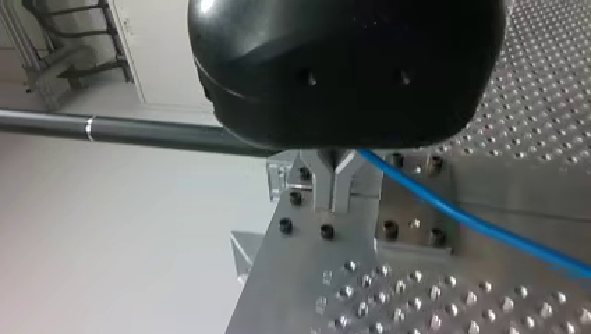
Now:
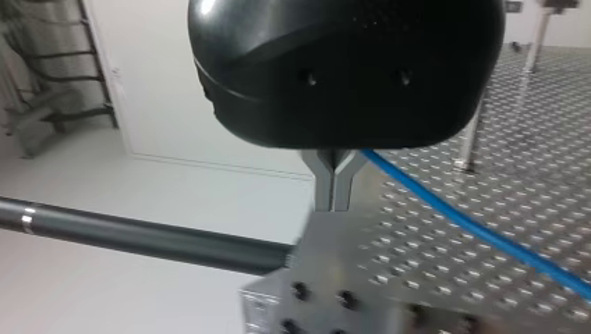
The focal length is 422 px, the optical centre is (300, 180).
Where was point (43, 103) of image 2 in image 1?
[58, 60]
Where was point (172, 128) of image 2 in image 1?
[183, 77]
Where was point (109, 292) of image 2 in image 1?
[141, 227]
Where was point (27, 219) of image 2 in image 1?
[88, 128]
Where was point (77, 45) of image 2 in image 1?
[86, 0]
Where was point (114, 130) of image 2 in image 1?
[128, 82]
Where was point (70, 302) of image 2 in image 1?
[107, 237]
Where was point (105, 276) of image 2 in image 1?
[135, 213]
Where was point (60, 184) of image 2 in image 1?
hidden
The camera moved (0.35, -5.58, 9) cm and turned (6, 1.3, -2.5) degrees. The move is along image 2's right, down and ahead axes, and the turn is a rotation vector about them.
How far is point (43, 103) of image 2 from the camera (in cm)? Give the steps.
Same point in image 1: (58, 60)
Lens distortion: small
Corrected for the turn = (58, 60) rotated by (-6, -1.3, 2.5) degrees = (56, 95)
Disparity in x = 56 - 43 = 13 px
Pixels from centre = 56 - 300 = -244 px
Depth = (focal length * move right - pixels from centre * move ahead) / disparity = (422 * 0.35 - (-244) * 9) / 13 = (147.7 - (-2196)) / 13 = 2343.7 / 13 = 180.3 cm
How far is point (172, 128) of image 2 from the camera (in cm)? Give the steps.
Same point in image 1: (183, 77)
Lens distortion: small
Corrected for the turn = (183, 77) rotated by (-6, -1.3, 2.5) degrees = (179, 117)
Disparity in y = 117 - 128 = -11 px
Pixels from centre = 117 - 180 = -63 px
Depth = (focal length * move down - pixels from centre * move ahead) / disparity = (422 * (-5.58) - (-63) * 9) / (-11) = (-2354.76 - (-567)) / (-11) = -1787.76 / (-11) = 162.5 cm
